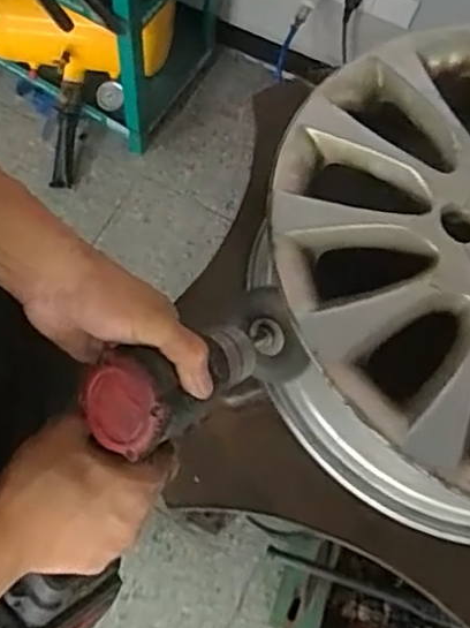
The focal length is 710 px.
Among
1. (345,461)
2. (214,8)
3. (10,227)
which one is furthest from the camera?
(214,8)

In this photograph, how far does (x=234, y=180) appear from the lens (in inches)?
66.54

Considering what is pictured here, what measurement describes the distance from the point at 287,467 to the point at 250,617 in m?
0.761

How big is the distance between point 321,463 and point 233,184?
1.037m

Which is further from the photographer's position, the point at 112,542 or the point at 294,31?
the point at 294,31

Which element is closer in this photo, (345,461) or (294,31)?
(345,461)

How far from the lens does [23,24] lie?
147.3cm

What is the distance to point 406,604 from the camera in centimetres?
100.5

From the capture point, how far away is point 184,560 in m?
1.451

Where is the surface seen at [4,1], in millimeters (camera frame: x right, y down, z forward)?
(-509, -683, 1434)

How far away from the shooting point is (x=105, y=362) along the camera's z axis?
0.441 metres

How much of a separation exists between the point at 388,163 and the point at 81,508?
0.387 meters

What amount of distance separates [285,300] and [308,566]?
50.6 cm

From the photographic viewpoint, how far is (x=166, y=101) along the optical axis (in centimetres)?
166.8

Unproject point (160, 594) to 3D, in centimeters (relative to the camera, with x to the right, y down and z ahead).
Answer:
(-14.3, 48.4, 143.4)

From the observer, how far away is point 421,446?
22.67 inches

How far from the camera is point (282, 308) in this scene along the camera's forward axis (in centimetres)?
61.1

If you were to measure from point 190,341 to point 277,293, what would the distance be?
0.601ft

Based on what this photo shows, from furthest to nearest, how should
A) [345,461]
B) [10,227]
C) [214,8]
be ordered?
[214,8] → [345,461] → [10,227]

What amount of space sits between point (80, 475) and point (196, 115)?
142.0 centimetres

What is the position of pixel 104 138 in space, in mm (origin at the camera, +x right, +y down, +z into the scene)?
(-321, -428, 1699)

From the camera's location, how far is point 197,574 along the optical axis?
1.450 metres

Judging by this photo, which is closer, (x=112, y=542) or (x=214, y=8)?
(x=112, y=542)
